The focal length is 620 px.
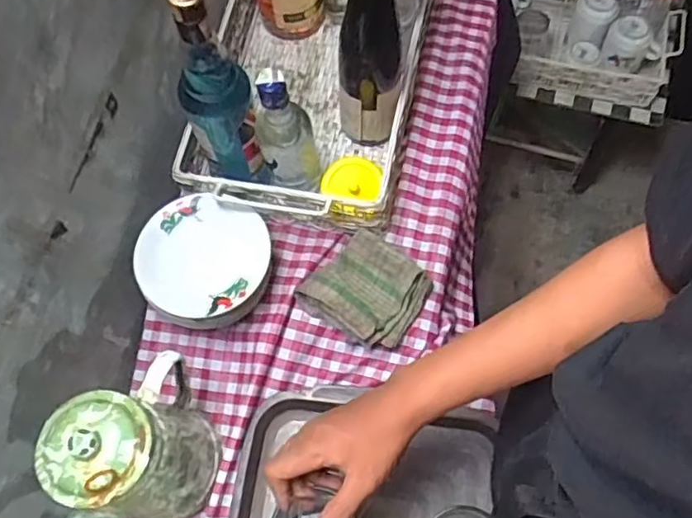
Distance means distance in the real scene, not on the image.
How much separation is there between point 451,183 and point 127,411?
46.8cm

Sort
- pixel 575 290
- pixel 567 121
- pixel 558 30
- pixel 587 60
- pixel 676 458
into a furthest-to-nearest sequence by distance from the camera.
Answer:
pixel 567 121 → pixel 558 30 → pixel 587 60 → pixel 575 290 → pixel 676 458

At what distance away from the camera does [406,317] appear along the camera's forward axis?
708 mm

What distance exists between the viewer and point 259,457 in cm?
71.4

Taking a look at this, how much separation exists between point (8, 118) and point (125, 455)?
287mm

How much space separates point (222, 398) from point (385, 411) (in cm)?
28.5

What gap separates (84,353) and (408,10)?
2.031 feet

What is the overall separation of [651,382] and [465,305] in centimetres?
47.0

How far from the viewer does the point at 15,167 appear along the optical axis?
51.6 cm

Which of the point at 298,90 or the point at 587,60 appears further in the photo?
the point at 587,60

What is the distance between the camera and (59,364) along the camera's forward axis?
62.3 cm

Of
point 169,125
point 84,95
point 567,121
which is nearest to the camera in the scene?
point 84,95

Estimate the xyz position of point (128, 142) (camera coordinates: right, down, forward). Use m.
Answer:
(-0.232, -0.125, 0.676)

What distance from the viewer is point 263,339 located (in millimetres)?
719

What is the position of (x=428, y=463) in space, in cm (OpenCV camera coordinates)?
(9.2, 22.8, 68.4)

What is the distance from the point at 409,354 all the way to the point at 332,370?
3.63 inches

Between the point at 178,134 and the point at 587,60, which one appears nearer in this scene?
the point at 178,134

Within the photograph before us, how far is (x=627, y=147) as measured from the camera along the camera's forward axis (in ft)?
5.076

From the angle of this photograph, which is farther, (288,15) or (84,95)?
(288,15)

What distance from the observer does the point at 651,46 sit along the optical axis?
48.30 inches

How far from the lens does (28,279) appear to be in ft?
1.820

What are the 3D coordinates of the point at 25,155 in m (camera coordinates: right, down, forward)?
(-0.265, -0.086, 0.526)

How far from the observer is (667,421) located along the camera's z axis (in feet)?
1.007
